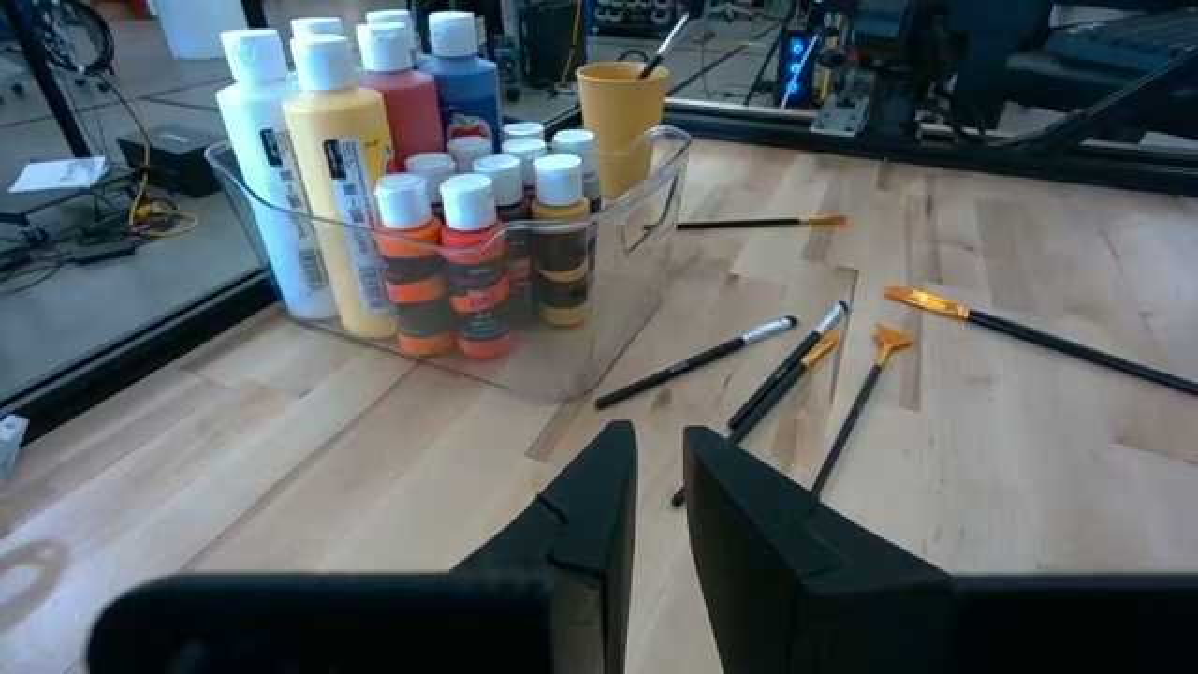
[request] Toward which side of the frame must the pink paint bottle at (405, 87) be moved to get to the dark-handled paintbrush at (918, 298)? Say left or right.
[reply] Right
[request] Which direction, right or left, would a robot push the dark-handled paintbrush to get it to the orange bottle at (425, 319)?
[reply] Left
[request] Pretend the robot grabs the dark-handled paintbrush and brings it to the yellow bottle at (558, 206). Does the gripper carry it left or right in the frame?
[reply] Left
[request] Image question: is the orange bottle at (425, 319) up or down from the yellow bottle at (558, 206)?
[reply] Down
